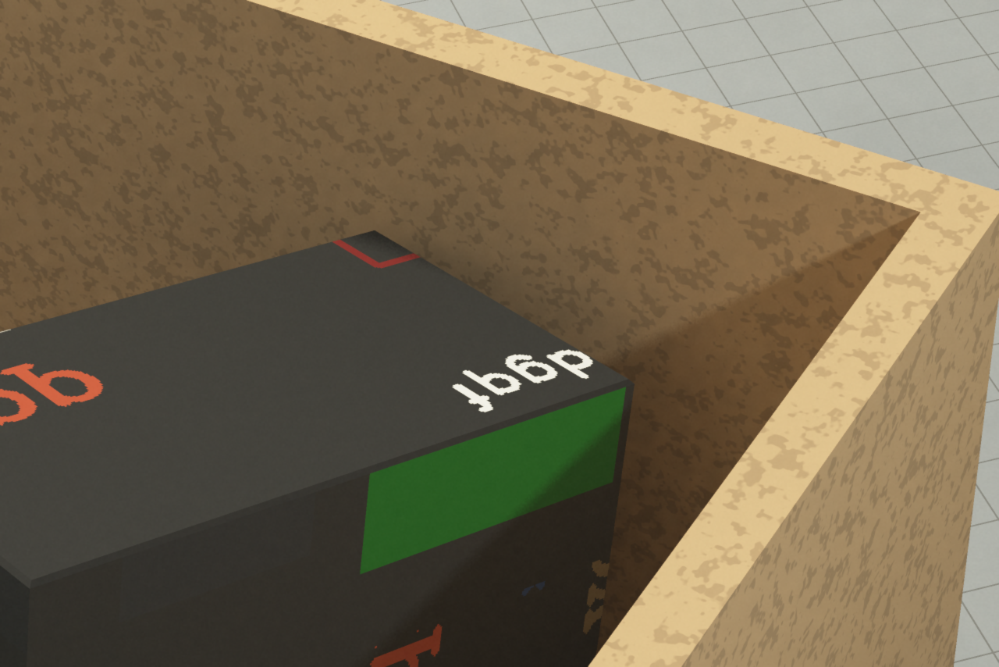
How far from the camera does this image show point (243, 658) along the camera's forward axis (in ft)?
1.524

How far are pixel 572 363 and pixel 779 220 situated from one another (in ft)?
0.139

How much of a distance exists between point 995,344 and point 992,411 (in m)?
0.025

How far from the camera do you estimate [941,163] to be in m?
0.777

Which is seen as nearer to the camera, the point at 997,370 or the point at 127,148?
the point at 127,148

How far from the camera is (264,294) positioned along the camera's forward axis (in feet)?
1.699

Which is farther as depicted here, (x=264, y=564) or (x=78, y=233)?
(x=78, y=233)

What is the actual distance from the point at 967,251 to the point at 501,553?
0.302 feet

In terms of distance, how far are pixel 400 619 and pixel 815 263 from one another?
9.2 cm

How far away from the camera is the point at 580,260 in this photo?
530 mm

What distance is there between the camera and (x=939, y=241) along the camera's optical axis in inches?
18.85

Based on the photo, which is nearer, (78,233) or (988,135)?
(78,233)

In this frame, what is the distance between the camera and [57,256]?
60.5cm

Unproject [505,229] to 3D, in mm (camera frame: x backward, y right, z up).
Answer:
(-535, 1, 19)

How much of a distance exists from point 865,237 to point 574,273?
0.202ft

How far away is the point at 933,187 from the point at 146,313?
134 millimetres

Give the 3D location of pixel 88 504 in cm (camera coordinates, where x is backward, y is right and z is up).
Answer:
(-44.8, -6.2, -2.6)

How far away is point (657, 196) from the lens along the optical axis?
512 millimetres

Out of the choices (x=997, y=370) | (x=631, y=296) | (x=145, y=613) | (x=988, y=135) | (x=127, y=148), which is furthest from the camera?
(x=988, y=135)

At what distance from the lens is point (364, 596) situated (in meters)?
0.478

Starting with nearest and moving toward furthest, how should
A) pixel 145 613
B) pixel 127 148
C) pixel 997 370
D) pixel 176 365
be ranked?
pixel 145 613, pixel 176 365, pixel 127 148, pixel 997 370

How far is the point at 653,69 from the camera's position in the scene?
0.811 meters

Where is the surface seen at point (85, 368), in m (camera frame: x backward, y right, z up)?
(-0.487, -0.068, -0.006)
